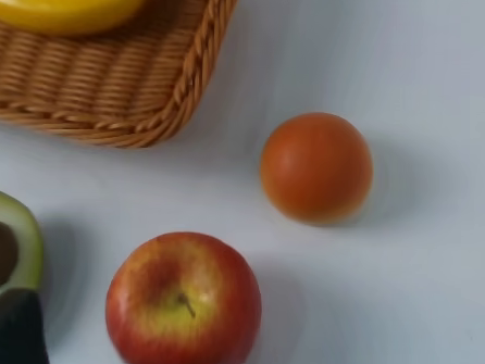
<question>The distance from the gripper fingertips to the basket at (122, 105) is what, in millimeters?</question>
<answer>324</answer>
